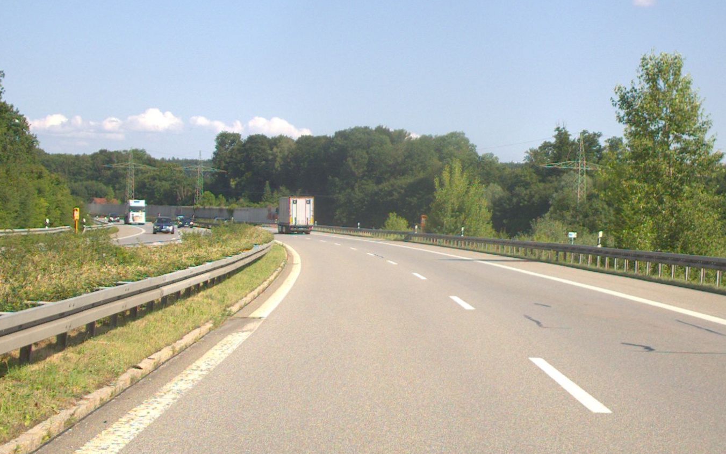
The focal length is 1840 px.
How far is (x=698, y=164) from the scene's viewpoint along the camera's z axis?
7006 cm

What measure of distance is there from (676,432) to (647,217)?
2531 inches

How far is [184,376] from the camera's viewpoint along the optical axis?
17.6 meters

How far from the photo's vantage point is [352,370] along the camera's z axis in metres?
18.4

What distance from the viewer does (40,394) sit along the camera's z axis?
13.8 m

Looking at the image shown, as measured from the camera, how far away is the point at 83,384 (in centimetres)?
1495

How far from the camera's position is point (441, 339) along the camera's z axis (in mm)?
23290

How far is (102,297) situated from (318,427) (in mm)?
5261

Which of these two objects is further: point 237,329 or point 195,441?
point 237,329

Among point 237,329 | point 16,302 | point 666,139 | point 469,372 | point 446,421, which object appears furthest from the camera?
point 666,139

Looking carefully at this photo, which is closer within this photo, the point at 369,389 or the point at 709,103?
the point at 369,389

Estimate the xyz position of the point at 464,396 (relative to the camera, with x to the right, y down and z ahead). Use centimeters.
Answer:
(87, 145, 1586)

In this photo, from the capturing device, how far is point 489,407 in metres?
15.0

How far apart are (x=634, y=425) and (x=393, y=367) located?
532 cm

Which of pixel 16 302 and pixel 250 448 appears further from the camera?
pixel 16 302

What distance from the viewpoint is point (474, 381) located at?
56.4ft

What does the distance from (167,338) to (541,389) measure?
19.3 ft

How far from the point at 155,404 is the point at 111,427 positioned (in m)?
1.45

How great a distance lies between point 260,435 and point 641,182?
68130 mm

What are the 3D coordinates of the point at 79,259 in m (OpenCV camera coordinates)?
(-3.42, 0.39, 22.28)

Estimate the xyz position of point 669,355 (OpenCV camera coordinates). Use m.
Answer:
(3.47, 1.44, 20.76)

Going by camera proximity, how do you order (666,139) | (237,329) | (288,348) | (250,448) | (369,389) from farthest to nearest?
(666,139) > (237,329) > (288,348) > (369,389) > (250,448)

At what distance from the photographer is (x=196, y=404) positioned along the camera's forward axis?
15.0 m
